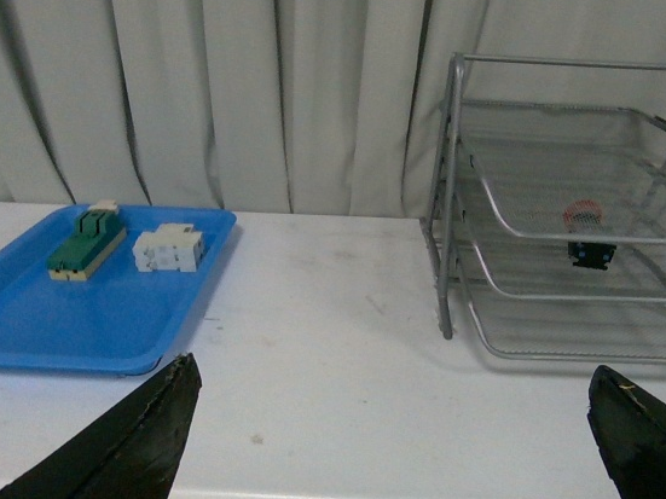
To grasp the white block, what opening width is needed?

84 millimetres

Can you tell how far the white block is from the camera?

593 millimetres

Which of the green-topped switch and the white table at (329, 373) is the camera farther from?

the green-topped switch

